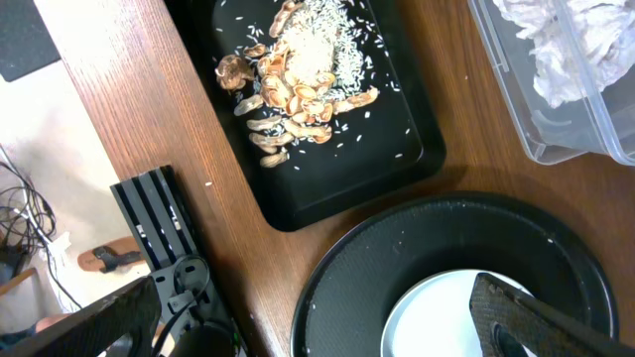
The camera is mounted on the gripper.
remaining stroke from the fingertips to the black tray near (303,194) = 0.24 meters
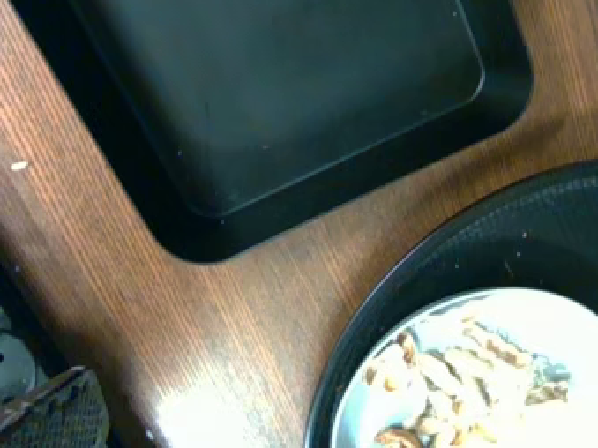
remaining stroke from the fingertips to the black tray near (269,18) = 0.21 meters
